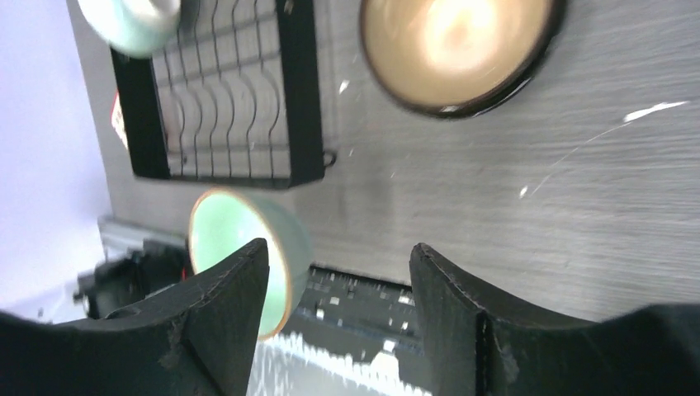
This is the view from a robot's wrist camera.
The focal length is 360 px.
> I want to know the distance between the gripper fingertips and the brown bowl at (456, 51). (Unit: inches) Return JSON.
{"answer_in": 7.0}
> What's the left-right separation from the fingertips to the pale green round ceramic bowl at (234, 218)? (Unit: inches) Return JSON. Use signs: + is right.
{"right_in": -3.5}
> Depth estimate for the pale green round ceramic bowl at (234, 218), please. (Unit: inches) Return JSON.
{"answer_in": 11.7}
